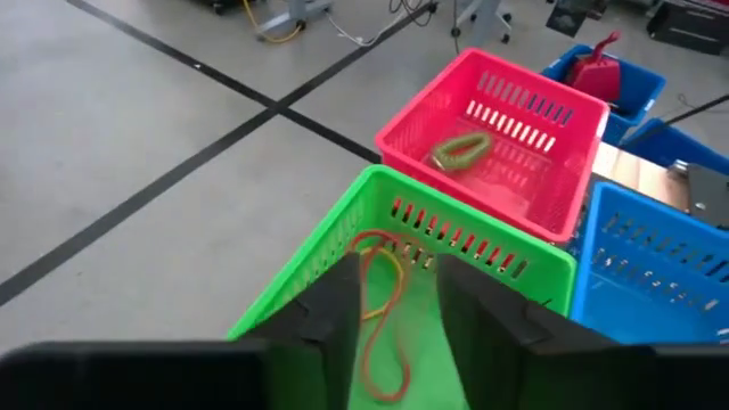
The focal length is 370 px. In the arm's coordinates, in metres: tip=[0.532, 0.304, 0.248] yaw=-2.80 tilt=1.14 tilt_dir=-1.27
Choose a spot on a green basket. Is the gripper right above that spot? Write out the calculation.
Green basket: pixel (456, 244)
Spot straight below the gripper: (373, 389)
Gap right in the image: about 0.041 m
Gap up in the image: about 0.063 m
Image right, in the arm's axes = (cos(yaw), sin(yaw)) = (cos(-2.80), sin(-2.80)) = (-0.942, -0.335)
Image up, in the arm's axes = (-sin(yaw), cos(yaw)) = (0.335, -0.942)
Move = gap right * image right + gap up * image up = 0.041 * (-0.942, -0.335) + 0.063 * (0.335, -0.942) = (-0.018, -0.073) m
Target = tip + move = (0.532, 0.304) + (-0.018, -0.073) = (0.514, 0.231) m
Length of the move = sqrt((-0.018)^2 + (-0.073)^2) = 0.075 m
Lined up (within 0.02 m)? 0.075 >= 0.02, so no
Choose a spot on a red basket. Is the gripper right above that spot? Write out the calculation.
Red basket: pixel (513, 149)
Spot straight below the gripper: (373, 389)
Gap right in the image: about 0.118 m
Gap up in the image: about 0.189 m
Image right, in the arm's axes = (cos(yaw), sin(yaw)) = (cos(-2.80), sin(-2.80)) = (-0.942, -0.335)
Image up, in the arm's axes = (-sin(yaw), cos(yaw)) = (0.335, -0.942)
Move = gap right * image right + gap up * image up = 0.118 * (-0.942, -0.335) + 0.189 * (0.335, -0.942) = (-0.048, -0.218) m
Target = tip + move = (0.532, 0.304) + (-0.048, -0.218) = (0.484, 0.086) m
Length of the move = sqrt((-0.048)^2 + (-0.218)^2) = 0.223 m
Lined up (within 0.02 m)? 0.223 >= 0.02, so no
